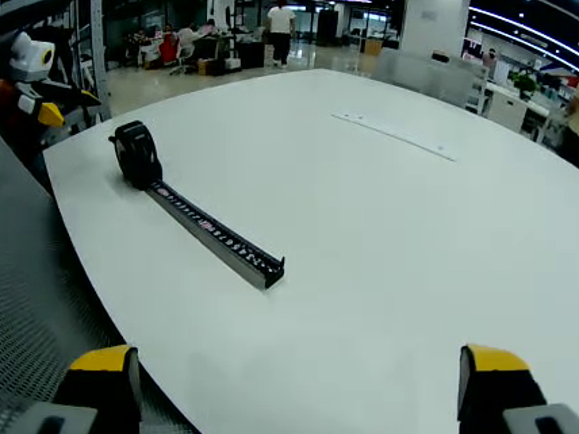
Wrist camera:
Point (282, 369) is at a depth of 19.1 centimeters.
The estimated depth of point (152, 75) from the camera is 421.2 centimeters.
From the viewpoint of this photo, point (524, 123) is 221.4 centimeters away.
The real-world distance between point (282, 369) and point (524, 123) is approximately 344.8 centimeters.
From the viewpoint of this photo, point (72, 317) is 20.2 centimeters away.
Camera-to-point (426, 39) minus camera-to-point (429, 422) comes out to 446.9 centimeters.
